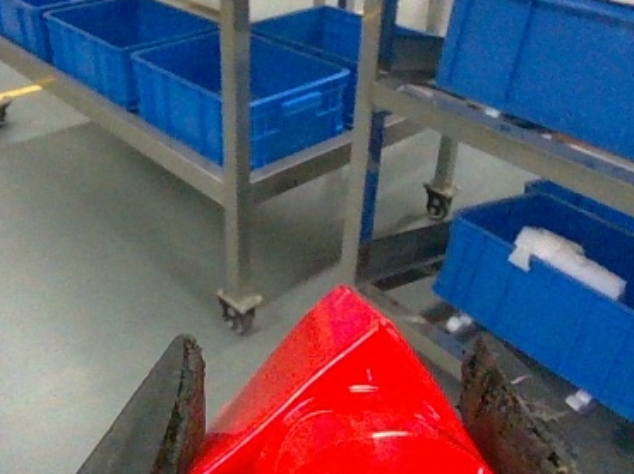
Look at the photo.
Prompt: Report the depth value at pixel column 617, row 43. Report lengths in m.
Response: 0.88 meters.

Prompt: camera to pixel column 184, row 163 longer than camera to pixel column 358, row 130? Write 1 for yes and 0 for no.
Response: 1

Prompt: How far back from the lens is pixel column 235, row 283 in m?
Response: 1.51 meters.

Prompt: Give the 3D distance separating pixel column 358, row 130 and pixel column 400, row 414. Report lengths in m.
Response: 1.11 meters.

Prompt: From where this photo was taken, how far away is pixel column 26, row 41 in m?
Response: 2.02 meters.

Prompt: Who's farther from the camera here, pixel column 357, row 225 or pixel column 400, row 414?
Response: Pixel column 357, row 225.

